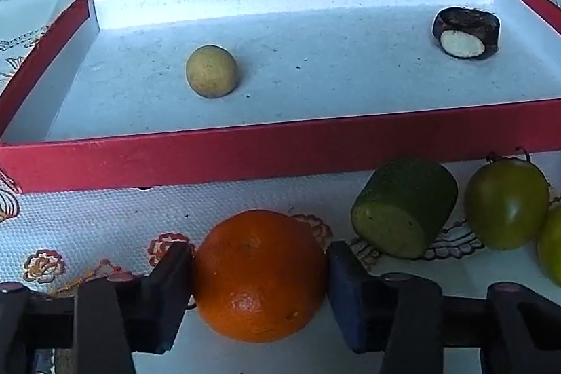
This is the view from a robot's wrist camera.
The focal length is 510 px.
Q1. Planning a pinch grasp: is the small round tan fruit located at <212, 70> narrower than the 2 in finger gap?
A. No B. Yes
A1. B

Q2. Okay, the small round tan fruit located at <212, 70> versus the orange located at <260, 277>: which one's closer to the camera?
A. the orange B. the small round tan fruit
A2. A

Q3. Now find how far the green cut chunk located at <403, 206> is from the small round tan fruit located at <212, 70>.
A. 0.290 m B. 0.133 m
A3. B

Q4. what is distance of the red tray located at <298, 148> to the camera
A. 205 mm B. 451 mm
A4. A

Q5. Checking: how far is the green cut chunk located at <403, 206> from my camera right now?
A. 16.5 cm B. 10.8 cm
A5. A

